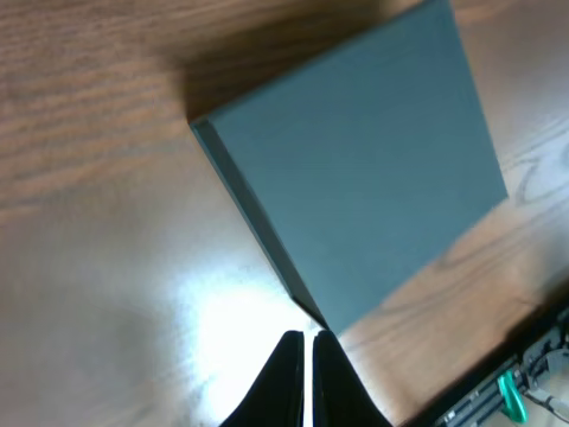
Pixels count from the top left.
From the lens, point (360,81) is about 10.2 in away.
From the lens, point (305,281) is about 10.6 in away.
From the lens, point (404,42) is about 10.5 in away.
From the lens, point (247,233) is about 13.2 in away.
